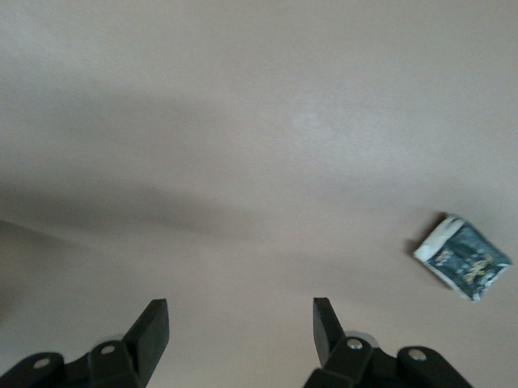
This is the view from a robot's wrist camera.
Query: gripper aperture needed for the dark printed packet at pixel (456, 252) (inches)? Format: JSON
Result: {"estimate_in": 2.9}
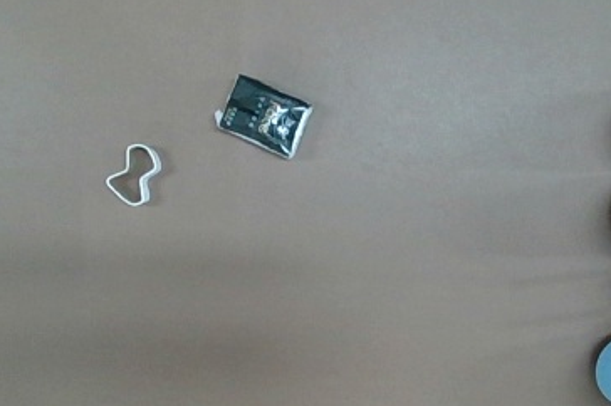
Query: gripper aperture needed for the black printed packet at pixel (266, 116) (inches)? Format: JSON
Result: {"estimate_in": 2.0}
